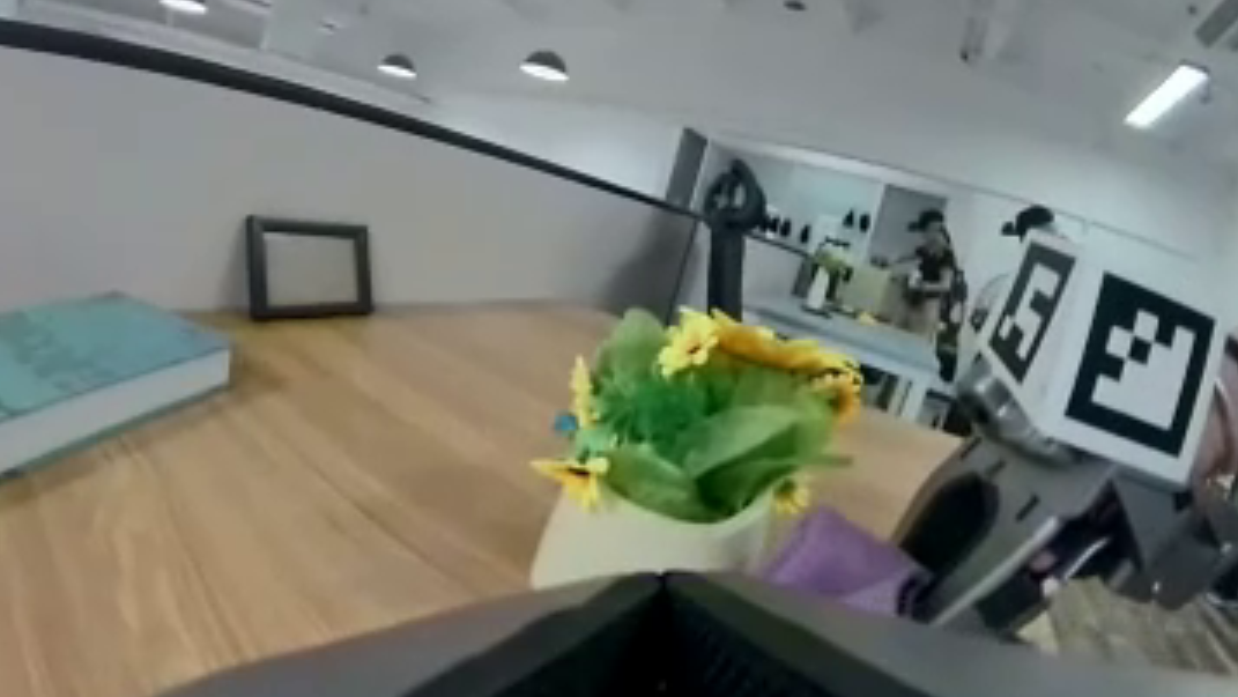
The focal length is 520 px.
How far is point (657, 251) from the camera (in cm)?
135.3
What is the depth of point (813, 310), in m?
2.405
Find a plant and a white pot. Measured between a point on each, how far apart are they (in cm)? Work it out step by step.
Plant: at (702, 414), depth ≈ 23.2 cm
White pot: at (619, 539), depth ≈ 21.2 cm
Offset in the image plane ≈ 6.3 cm
Depth offset = 23.2 − 21.2 = 2.0 cm
Total distance = √(offset in the image plane² + depth offset²) = √(6.3² + 2.0²) = 6.6 cm
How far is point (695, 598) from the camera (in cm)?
9.5
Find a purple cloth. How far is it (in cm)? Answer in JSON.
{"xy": [827, 556], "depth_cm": 20.4}
